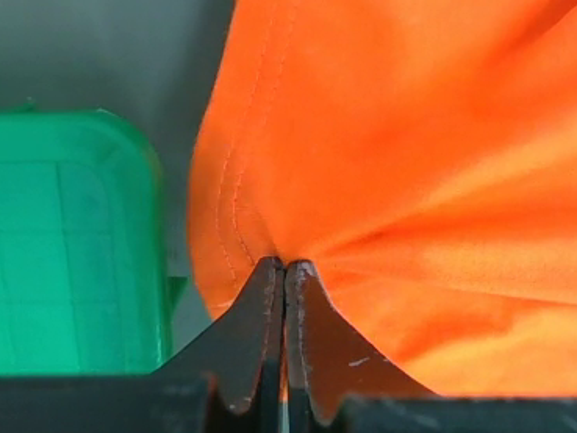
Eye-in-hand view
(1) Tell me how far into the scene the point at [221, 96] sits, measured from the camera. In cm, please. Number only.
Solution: 18.4
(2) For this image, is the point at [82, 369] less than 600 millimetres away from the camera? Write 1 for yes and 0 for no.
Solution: 1
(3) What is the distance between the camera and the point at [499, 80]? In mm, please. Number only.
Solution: 182
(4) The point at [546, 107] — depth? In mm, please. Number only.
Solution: 179
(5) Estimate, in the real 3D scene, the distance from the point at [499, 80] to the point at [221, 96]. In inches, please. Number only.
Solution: 3.3
